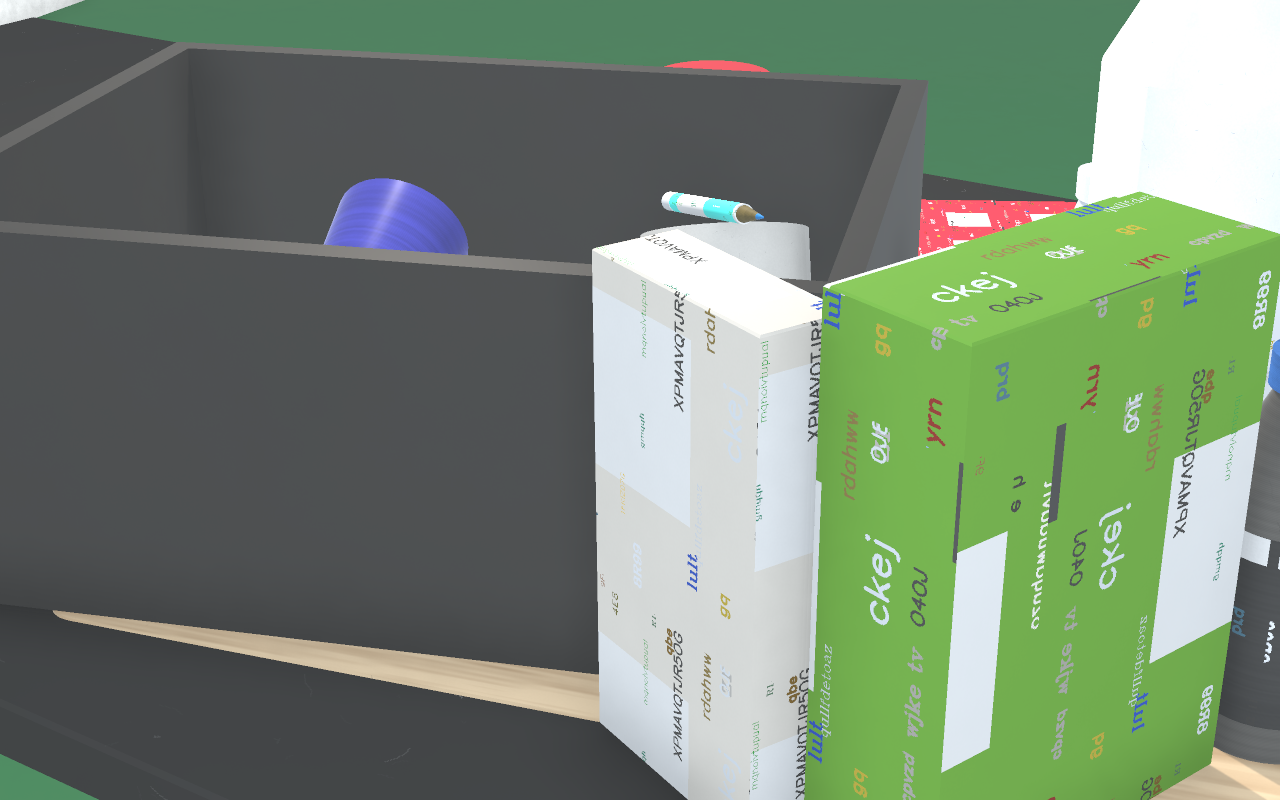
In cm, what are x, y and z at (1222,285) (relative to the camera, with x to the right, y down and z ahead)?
(18.5, -3.6, 60.2)

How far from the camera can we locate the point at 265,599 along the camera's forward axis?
2.562 ft

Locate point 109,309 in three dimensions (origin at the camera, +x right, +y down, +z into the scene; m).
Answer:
(-0.207, -0.035, 0.741)

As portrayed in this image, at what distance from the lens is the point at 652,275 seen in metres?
0.623

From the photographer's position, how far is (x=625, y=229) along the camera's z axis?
99.1cm

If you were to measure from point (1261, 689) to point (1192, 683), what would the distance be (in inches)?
1.39

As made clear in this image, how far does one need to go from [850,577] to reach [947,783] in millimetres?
71

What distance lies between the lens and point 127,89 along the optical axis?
94.2 centimetres

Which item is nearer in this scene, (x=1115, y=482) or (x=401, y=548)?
(x=1115, y=482)

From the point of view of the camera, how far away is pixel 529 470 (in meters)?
0.728

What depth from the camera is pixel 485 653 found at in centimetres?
76.7

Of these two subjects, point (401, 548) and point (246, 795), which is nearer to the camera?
point (246, 795)

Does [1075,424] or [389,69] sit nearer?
[1075,424]

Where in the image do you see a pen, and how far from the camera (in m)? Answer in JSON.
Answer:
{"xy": [710, 208], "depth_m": 0.892}

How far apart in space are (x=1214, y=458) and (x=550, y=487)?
246mm

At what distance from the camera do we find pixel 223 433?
2.468ft

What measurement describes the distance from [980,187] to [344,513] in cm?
70.7

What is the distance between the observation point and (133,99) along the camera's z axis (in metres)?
0.949
